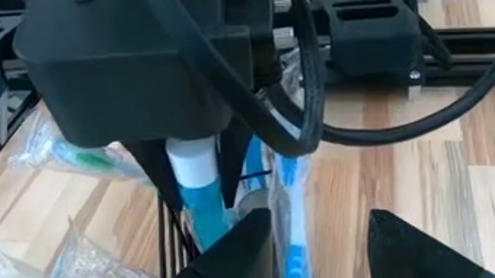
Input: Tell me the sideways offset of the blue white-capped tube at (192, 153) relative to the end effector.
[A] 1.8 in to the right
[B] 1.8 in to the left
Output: B
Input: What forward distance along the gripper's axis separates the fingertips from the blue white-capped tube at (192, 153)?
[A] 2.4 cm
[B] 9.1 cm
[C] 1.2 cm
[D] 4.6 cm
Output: B
